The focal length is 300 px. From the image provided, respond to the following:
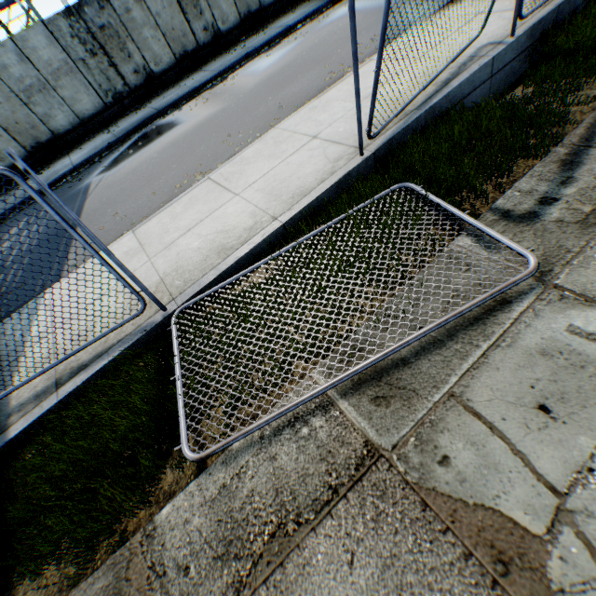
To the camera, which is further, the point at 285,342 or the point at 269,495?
the point at 285,342

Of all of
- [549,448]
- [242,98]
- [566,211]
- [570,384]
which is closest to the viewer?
[549,448]

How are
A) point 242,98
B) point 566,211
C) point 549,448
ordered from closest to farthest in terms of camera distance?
point 549,448, point 566,211, point 242,98

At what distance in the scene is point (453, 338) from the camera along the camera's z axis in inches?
99.7

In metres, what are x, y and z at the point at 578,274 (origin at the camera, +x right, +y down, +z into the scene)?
(2.35, -0.20, 2.50)

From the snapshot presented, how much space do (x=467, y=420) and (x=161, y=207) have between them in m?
6.81

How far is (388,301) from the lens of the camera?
9.73 feet

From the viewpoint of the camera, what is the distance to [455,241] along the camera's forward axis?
10.2 ft

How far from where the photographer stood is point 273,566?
203 cm

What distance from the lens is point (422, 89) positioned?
4969 mm

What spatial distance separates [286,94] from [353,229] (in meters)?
6.63

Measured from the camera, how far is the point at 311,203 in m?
4.46

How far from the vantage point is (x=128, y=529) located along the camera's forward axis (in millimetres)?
2686

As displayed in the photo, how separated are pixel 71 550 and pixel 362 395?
3048mm

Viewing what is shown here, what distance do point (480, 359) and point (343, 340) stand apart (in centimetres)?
122

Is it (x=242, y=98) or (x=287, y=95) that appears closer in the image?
(x=287, y=95)

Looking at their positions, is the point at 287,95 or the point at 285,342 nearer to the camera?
the point at 285,342

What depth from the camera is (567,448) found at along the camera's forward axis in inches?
74.2

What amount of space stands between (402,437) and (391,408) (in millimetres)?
221

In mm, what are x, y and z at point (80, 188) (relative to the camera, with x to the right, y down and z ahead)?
(-6989, -3517, 9578)

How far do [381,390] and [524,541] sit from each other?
3.82 ft

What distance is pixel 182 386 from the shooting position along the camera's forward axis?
124 inches

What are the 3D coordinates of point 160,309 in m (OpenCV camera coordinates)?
(-1.90, 0.16, 4.12)
